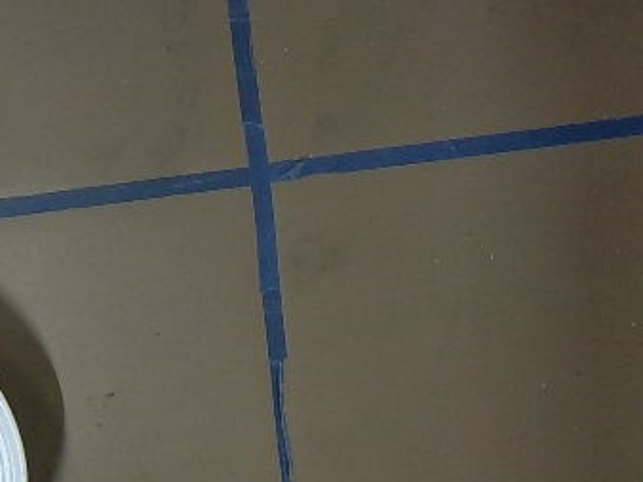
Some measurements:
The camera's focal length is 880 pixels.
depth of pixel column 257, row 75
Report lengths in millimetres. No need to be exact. Pixel column 257, row 75 sits about 443 mm away.
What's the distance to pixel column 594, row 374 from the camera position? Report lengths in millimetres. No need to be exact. I'd say 506 mm.
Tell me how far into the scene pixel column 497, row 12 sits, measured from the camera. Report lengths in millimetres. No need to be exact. Maybe 452 mm.
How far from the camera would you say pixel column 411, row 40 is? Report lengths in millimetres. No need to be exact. I'd say 450 mm.
